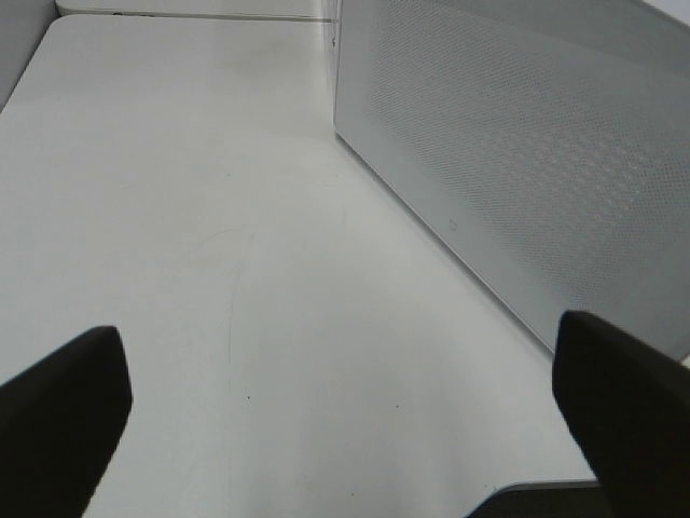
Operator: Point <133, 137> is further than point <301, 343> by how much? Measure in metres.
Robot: The camera's distance to point <133, 137> is greater than its distance to point <301, 343> by 0.148 m.
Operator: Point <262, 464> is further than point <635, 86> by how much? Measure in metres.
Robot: The camera's distance to point <262, 464> is greater than its distance to point <635, 86> by 0.079 m.
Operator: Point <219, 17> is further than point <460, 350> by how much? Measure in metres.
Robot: The camera's distance to point <219, 17> is greater than its distance to point <460, 350> by 0.315 m.
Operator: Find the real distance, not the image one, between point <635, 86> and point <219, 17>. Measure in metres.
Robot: The real-world distance between point <635, 86> and point <219, 17> is approximately 0.590 m.
